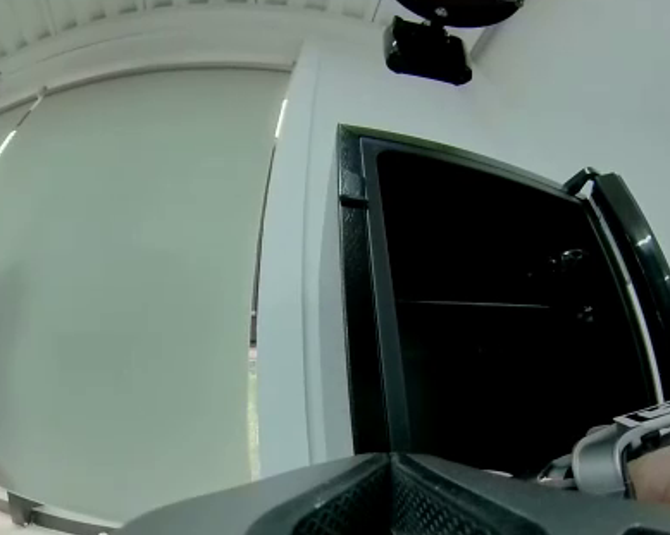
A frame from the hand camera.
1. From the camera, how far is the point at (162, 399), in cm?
Maybe 60.2 cm.
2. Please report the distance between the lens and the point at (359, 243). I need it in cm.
About 19.2 cm.
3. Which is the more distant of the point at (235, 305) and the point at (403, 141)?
The more distant is the point at (235, 305).
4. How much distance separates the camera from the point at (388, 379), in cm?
Depth: 14.1 cm.
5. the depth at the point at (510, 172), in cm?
Roughly 28.2 cm from the viewpoint.
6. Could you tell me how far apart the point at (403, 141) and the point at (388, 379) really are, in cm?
Roughly 24.2 cm in a straight line.
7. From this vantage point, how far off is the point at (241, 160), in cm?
It's 93.5 cm away.
